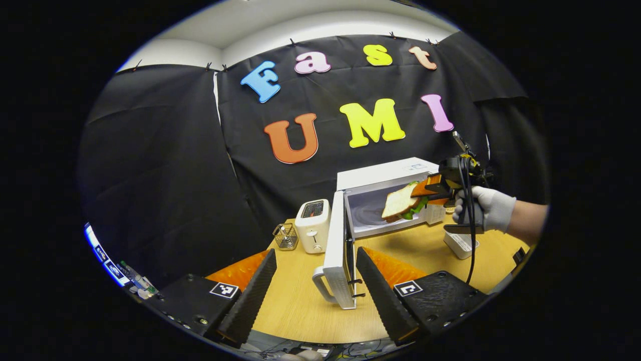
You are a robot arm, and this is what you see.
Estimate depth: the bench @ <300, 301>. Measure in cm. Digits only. 32.0
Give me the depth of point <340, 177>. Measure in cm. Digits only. 64.8
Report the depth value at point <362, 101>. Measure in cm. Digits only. 77.9
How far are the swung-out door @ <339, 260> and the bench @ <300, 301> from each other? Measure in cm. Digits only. 27.9
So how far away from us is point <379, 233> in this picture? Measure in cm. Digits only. 56.2
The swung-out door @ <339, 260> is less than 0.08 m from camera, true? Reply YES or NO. NO
